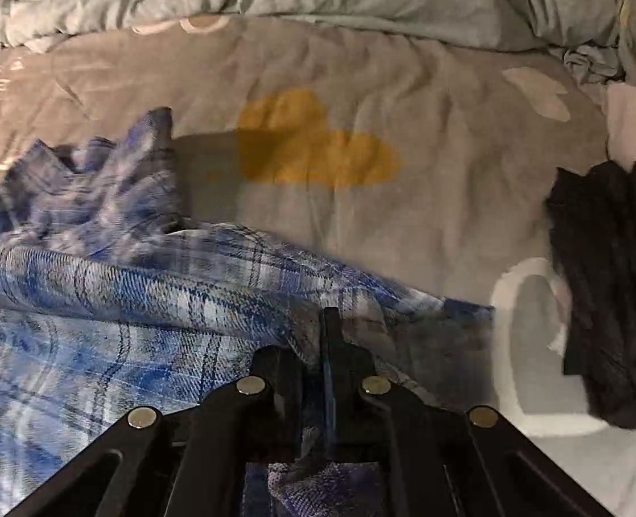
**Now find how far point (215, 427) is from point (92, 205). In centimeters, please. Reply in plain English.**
Straight line: 21.8 centimeters.

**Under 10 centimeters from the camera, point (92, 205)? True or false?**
false

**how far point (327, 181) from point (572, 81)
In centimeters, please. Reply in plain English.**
About 47.2 centimeters.

